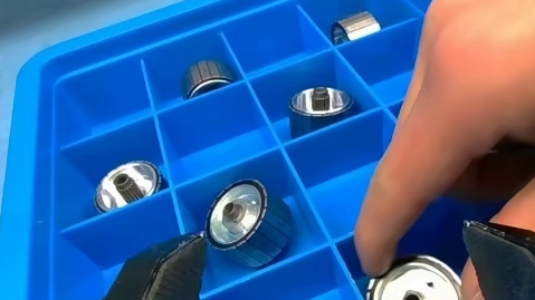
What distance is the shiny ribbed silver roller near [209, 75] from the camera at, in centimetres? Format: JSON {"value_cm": 24}
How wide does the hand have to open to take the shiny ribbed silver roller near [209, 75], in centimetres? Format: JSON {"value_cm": 3}
